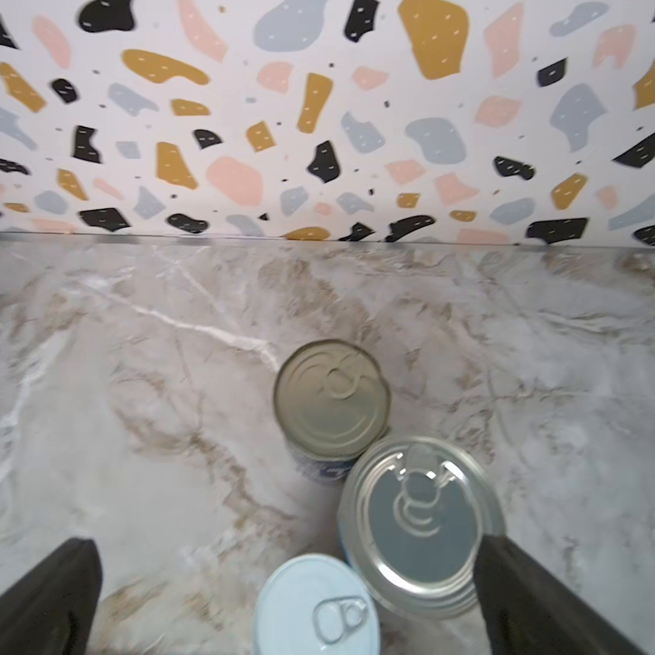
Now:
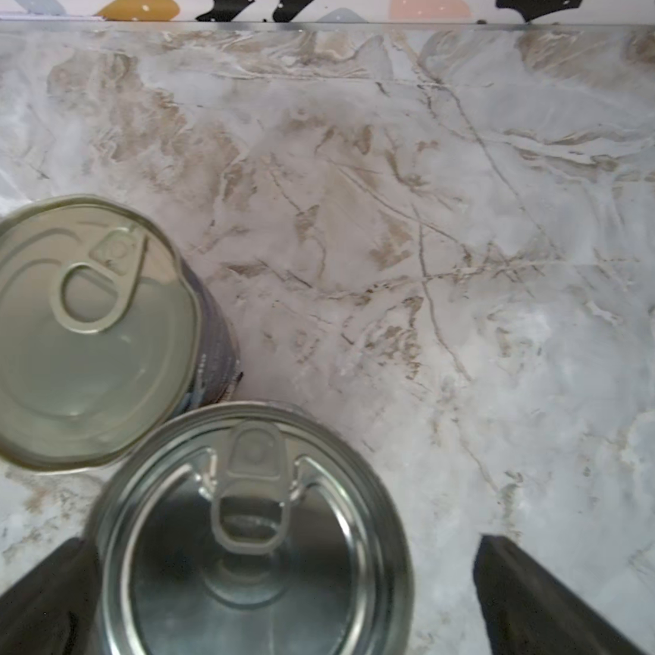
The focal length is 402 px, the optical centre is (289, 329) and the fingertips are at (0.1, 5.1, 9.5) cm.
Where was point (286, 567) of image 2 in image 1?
[440, 517]
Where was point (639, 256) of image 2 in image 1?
[645, 393]
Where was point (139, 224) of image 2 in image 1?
[360, 352]
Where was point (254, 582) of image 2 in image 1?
[424, 523]
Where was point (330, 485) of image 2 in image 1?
[462, 478]
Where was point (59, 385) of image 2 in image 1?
[325, 421]
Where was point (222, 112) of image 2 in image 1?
[358, 292]
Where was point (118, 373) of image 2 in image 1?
[350, 420]
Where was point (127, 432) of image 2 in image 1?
[355, 447]
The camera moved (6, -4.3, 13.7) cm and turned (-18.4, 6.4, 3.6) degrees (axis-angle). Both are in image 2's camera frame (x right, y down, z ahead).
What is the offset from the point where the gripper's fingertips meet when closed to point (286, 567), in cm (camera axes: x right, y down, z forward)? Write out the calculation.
In image 1: (440, 517)
Lens distortion: small
With the camera's turn undone = (440, 517) rotated by (18.4, -6.4, -3.6) degrees = (386, 365)
Parallax in y = 365 - 567 = -202 px
Pixels from centre = 365 - 329 = 36 px
Depth = (focal length * move down - pixels from centre * move ahead) / parallax = (402 * (-4.3) - 36 * 13.7) / (-202) = (-1728.6 - 493.2) / (-202) = -2221.8 / (-202) = 11.0 cm
Right of the camera ~ -0.1 cm
Down from the camera ~ 6.1 cm
Offset = (right, down, depth) - fingertips = (-0.1, 6.1, 11.0) - (0.1, 5.1, 9.5) = (-0.2, 1.0, 1.5) cm
If I closed now, would that point be between the fingertips? maybe
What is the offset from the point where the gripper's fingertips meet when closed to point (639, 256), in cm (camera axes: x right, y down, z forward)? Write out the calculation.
In image 1: (645, 393)
Lens distortion: small
With the camera's turn undone = (645, 393) rotated by (18.4, -6.4, -3.6) degrees = (574, 243)
Parallax in x = 574 - 639 = -65 px
Pixels from centre = 574 - 289 = 285 px
Depth = (focal length * move right - pixels from centre * move ahead) / parallax = (402 * 6 - 285 * 13.7) / (-65) = (2412 - 3904.5) / (-65) = -1492.5 / (-65) = 23.0 cm
Right of the camera ~ 20.1 cm
Down from the camera ~ -3.9 cm
Offset = (right, down, depth) - fingertips = (20.1, -3.9, 23.0) - (0.1, 5.1, 9.5) = (20.0, -9.0, 13.5) cm
If I closed now, would that point be between the fingertips? no
